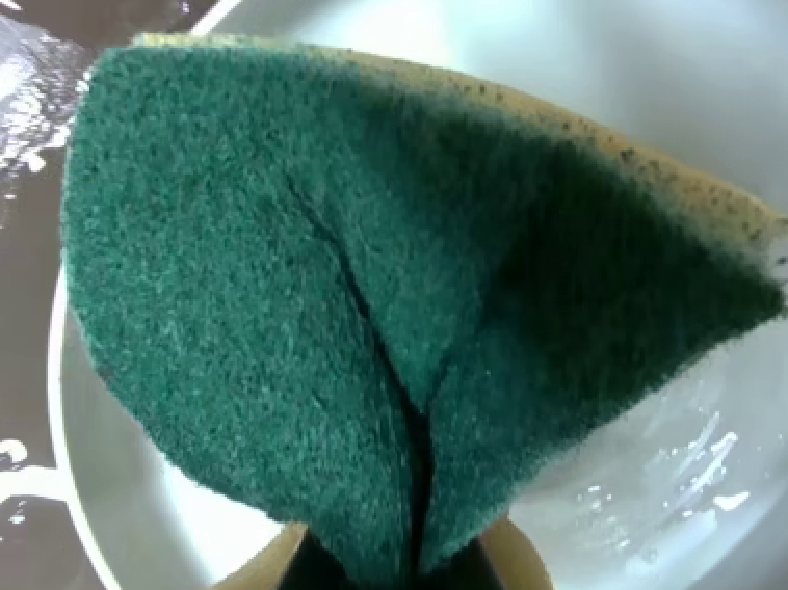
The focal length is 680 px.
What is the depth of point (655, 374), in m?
0.061
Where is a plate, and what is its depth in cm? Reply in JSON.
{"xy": [755, 38], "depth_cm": 12.1}
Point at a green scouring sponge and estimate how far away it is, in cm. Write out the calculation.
Location: (400, 275)
Edge pixels: (190, 38), (575, 441)
Span in pixels = √((575 - 190)² + (441 - 38)²) = 557 px
Real span ≈ 5.5 cm
Depth = focal length × real span / span in pixels = 680 × 5.5 / 557 = 6.7 cm
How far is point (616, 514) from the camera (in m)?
0.162
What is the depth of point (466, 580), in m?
0.068
